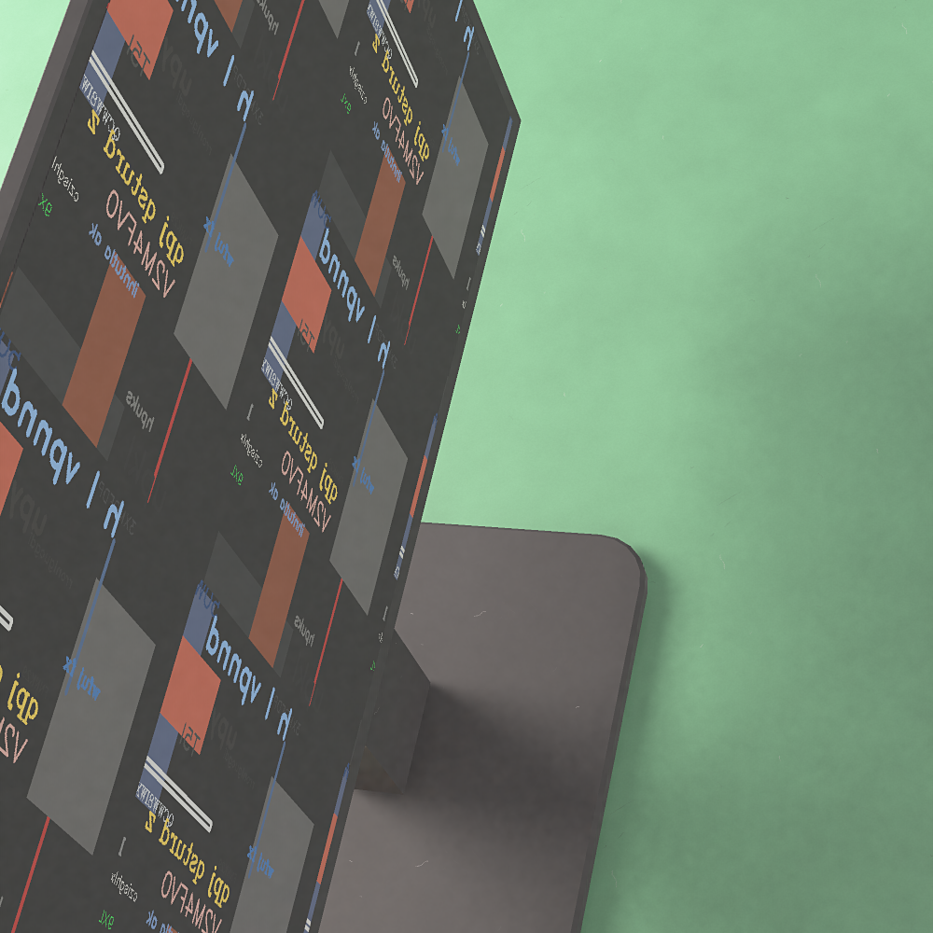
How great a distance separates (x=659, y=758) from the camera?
1018 millimetres

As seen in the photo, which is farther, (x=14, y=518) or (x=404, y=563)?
(x=404, y=563)

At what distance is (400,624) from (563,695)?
0.292 ft

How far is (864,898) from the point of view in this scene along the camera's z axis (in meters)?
0.962

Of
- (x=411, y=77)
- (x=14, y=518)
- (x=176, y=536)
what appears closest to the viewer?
(x=14, y=518)

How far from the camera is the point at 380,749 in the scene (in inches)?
39.43

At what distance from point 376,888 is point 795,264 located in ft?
1.201

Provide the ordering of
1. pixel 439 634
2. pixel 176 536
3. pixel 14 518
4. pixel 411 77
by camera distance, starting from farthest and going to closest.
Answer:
pixel 439 634
pixel 411 77
pixel 176 536
pixel 14 518

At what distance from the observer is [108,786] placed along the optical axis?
2.452 ft

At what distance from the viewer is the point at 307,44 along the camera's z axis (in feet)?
2.826

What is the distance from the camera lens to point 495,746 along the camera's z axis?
1.031m

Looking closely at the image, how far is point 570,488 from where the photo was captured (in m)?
1.100

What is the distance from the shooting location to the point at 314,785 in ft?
2.983

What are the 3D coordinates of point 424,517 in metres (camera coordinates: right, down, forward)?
(-0.020, 0.024, 1.114)

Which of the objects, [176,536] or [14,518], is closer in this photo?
[14,518]

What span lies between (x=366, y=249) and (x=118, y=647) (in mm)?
242

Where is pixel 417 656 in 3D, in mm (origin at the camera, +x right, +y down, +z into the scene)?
(-23, 87, 1065)

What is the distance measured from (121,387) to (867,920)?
1.350 ft

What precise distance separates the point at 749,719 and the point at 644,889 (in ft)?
0.292

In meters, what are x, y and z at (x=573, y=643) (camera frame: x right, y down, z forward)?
(0.048, 0.080, 1.047)

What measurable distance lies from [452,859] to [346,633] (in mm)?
138

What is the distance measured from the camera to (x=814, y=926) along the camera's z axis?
962 mm
